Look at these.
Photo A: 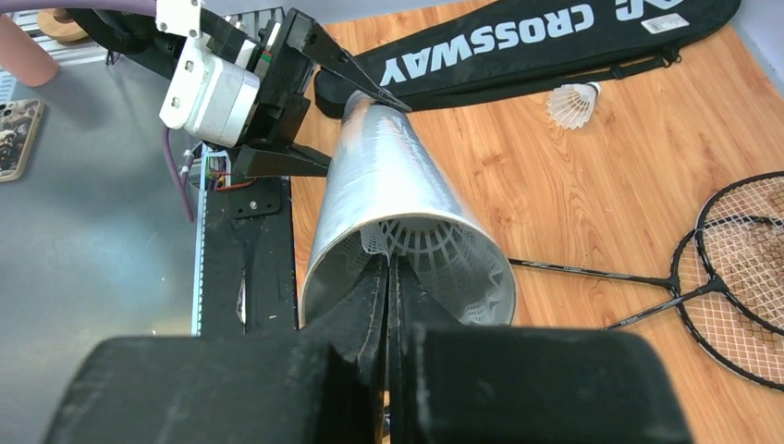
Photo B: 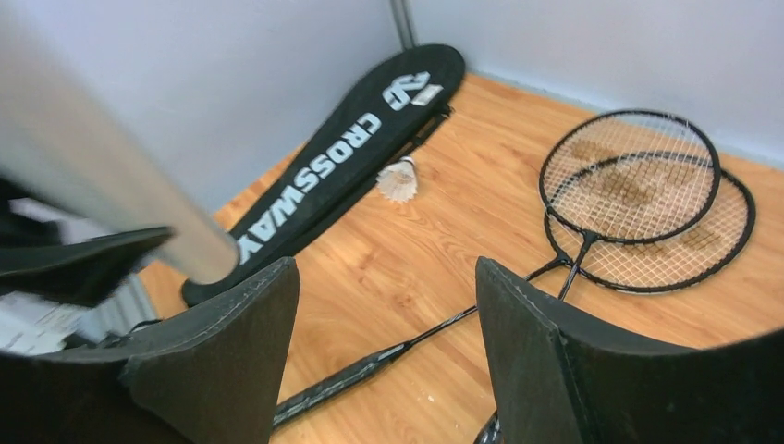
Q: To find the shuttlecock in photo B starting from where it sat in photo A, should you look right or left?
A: left
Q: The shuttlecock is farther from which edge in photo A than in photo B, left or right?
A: left
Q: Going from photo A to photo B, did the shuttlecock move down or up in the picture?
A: down
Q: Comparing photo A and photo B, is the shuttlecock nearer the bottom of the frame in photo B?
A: yes
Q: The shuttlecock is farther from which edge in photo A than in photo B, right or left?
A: left
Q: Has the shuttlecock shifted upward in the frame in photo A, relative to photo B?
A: yes
